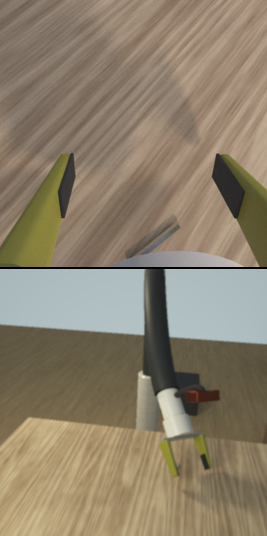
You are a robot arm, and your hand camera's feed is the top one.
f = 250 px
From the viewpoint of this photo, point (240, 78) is 21.0cm away.
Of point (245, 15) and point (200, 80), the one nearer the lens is point (200, 80).
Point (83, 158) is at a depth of 16.5cm.
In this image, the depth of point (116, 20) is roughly 20.8cm.
